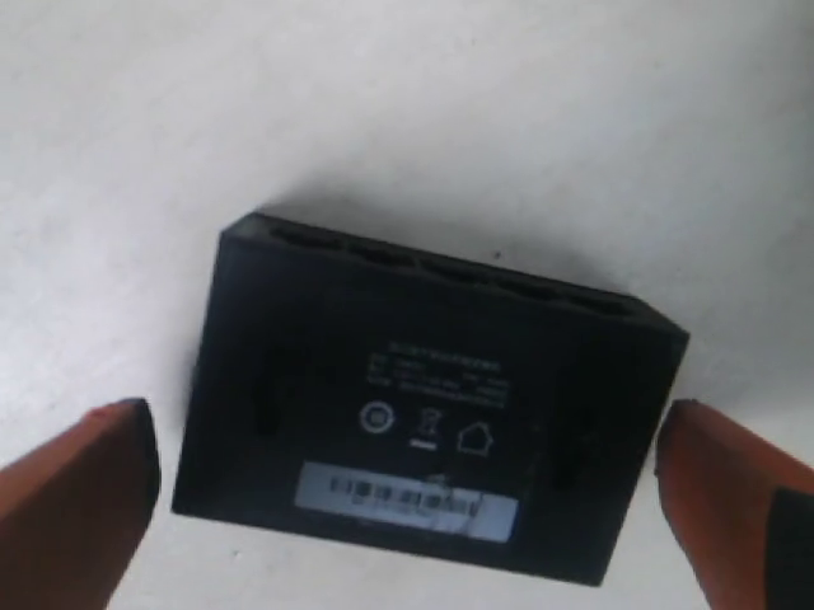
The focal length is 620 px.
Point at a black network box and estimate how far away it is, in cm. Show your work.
Pixel: (400, 399)
Edge pixels: (198, 359), (648, 443)
Size in the image = √((648 - 198)² + (443 - 359)²) = 458 px
Real size ≈ 7.9 cm
Distance = focal length · real size / size in the image = 620 · 7.9 / 458 = 10.7 cm
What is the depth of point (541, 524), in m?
0.114
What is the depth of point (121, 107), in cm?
11.8
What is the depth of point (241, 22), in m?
0.115
